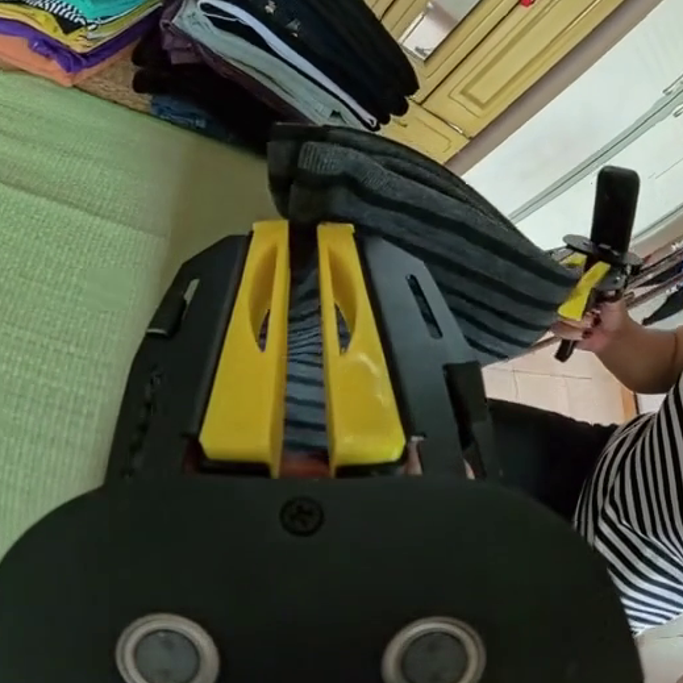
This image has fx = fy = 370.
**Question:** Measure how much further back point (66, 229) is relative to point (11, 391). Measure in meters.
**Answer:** 0.066

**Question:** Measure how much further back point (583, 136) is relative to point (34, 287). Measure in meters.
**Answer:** 1.206

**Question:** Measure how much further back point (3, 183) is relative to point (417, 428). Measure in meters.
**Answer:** 0.226

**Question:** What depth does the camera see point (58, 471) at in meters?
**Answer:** 0.289

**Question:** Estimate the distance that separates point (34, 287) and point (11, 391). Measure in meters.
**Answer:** 0.116

